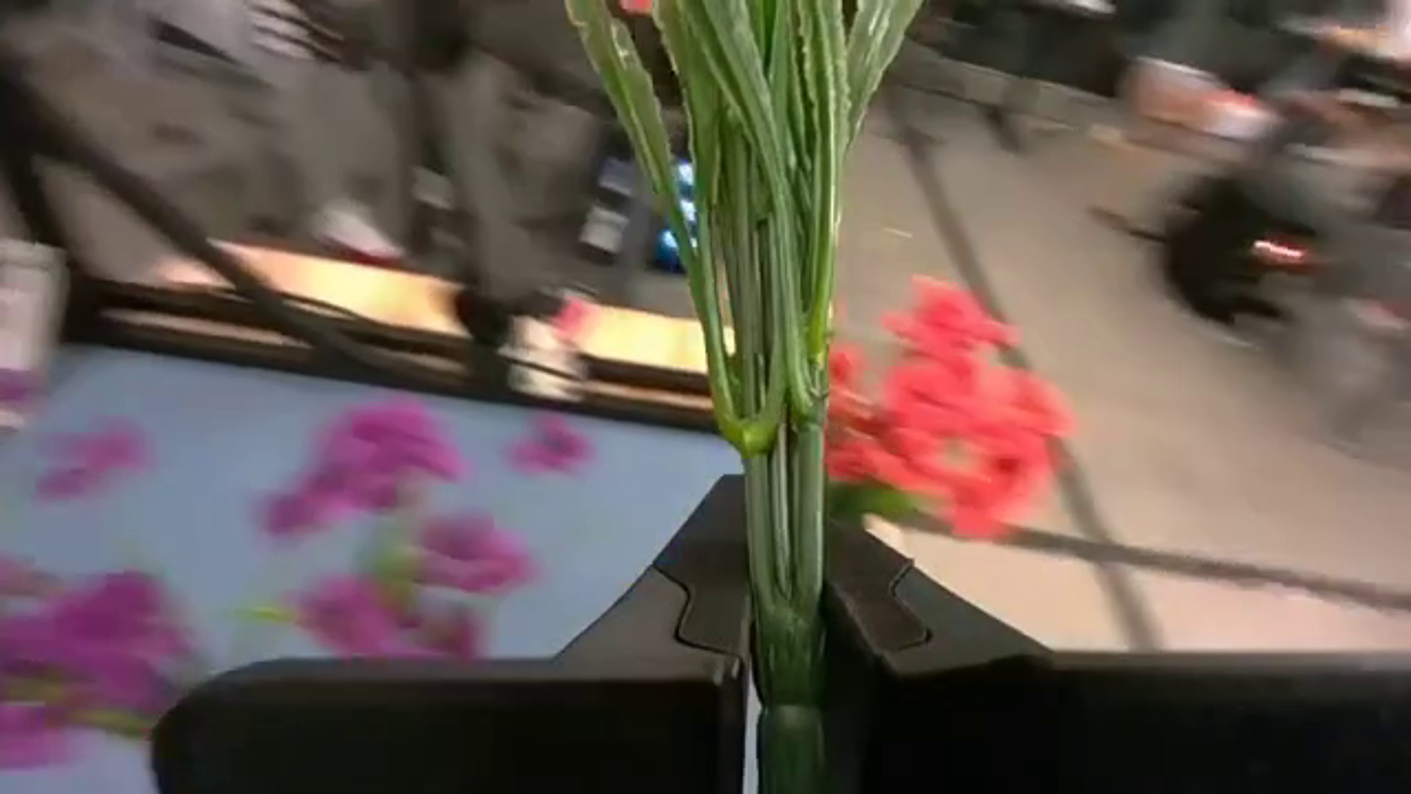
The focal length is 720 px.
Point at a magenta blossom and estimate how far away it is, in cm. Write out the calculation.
Position in the image: (477, 561)
Edges: (422, 553), (528, 553)
Apparent size = 528 - 422 = 106 px
Actual size ≈ 8.3 cm
Distance = focal length * actual size / apparent size = 720 * 8.3 / 106 = 56.4 cm
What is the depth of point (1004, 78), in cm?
449.4
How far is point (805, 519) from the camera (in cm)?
8.3
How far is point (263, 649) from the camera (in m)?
0.493
